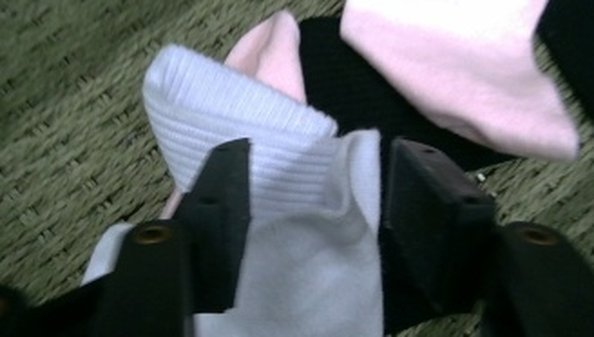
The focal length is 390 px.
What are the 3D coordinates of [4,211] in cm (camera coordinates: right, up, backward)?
(-11.5, -1.7, -15.2)

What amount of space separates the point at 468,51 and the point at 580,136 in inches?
2.93

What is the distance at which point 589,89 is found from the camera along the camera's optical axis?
0.577 ft

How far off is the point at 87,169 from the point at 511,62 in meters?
0.172

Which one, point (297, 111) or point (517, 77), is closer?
point (297, 111)

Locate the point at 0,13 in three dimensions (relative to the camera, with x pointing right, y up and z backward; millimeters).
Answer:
(-117, 61, -153)

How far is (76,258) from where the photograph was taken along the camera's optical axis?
0.504 ft

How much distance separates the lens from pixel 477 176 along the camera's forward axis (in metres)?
0.171

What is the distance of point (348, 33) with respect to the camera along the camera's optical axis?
15.3cm

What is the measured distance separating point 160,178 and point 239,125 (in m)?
0.059

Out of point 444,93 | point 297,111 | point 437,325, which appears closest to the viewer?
point 297,111

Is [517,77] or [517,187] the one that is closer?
[517,77]

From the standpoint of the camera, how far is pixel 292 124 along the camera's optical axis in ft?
0.391

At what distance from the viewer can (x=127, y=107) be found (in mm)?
158

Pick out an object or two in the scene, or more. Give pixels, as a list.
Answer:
- white ribbed sock (292, 254)

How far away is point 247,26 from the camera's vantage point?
164 mm

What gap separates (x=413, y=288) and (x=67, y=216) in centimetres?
14.0

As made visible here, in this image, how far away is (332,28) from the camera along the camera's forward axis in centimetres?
15.5
